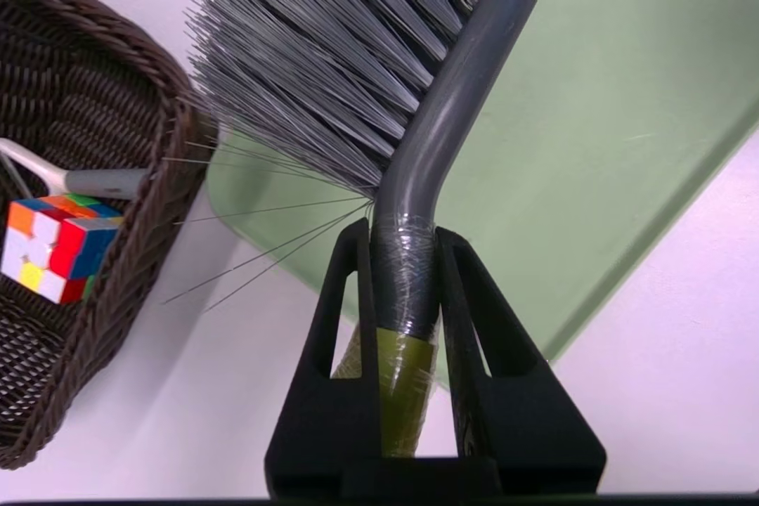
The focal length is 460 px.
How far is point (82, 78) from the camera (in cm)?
34.7
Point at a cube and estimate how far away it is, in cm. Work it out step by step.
Pixel: (53, 247)
Edges: (30, 290), (75, 194)
Span in the image = sqrt((75 - 30)^2 + (290 - 194)^2) = 106 px
Real span ≈ 7.2 cm
Depth = focal length * real span / span in the image = 460 * 7.2 / 106 = 31.2 cm
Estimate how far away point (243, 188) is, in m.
0.333
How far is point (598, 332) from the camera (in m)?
0.285
